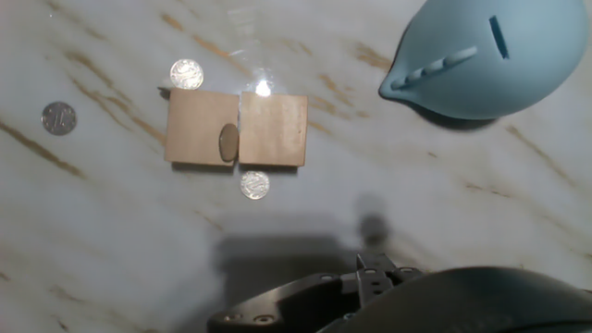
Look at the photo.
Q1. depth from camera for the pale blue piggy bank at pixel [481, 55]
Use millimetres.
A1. approximately 269 mm

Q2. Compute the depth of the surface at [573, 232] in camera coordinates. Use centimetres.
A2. approximately 38.0 cm

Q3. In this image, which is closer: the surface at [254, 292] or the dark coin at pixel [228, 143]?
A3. the dark coin at pixel [228, 143]

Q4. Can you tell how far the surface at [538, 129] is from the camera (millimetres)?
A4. approximately 377 mm

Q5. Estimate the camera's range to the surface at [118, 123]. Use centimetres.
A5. approximately 32.5 cm

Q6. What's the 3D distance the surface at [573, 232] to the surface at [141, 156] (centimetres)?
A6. approximately 38.0 cm

